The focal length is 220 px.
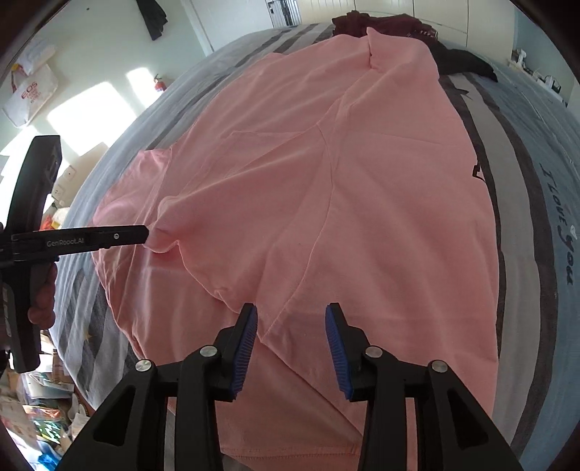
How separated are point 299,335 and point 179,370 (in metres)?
0.084

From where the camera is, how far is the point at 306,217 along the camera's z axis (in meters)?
0.174

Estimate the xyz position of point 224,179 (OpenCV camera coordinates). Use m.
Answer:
(-0.061, -0.067, 0.196)

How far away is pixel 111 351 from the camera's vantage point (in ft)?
0.559

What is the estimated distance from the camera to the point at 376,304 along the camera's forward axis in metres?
0.136

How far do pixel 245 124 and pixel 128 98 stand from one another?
1927 mm

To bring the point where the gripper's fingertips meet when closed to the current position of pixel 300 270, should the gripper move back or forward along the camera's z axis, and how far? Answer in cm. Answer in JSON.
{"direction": "forward", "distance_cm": 2.8}

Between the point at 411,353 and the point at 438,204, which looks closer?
the point at 411,353

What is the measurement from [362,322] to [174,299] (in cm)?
14.8

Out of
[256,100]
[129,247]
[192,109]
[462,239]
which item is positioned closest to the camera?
[462,239]

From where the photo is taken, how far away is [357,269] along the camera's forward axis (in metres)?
0.149

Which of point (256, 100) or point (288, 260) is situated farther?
point (256, 100)

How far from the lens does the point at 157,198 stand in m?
0.231

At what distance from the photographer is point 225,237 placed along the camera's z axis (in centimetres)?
18.1

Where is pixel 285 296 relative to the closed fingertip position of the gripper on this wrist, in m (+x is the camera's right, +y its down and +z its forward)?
(-0.004, -0.006, 0.022)

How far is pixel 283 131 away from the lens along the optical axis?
0.230 meters

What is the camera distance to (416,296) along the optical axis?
0.131m

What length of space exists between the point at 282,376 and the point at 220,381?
73 millimetres

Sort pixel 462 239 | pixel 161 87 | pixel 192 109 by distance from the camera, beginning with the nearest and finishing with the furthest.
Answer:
1. pixel 462 239
2. pixel 192 109
3. pixel 161 87

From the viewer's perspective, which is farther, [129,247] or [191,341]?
[129,247]

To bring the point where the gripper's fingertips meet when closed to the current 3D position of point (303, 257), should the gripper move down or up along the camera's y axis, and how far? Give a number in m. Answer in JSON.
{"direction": "up", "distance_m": 0.032}

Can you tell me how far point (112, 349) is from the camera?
171 mm

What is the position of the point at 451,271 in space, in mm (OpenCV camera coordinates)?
(118, 14, 132)

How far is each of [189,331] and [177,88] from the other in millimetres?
689

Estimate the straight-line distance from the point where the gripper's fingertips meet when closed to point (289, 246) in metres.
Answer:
0.055

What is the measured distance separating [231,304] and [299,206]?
9.4cm

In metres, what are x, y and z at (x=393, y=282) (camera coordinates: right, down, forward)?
(0.070, 0.021, 0.140)
